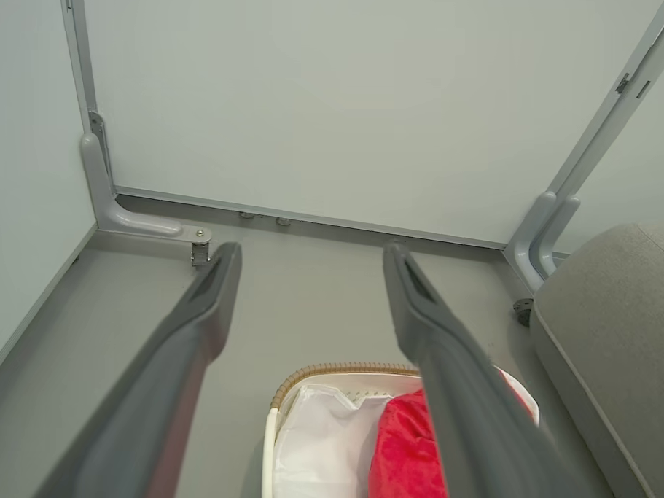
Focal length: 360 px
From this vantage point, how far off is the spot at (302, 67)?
66.0 centimeters

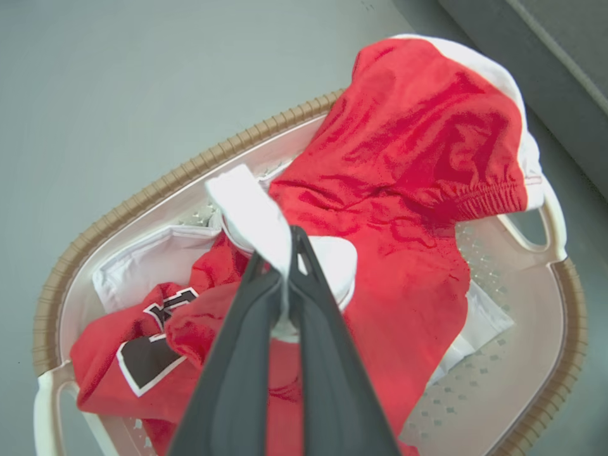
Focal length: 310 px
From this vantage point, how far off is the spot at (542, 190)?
18.6 centimeters

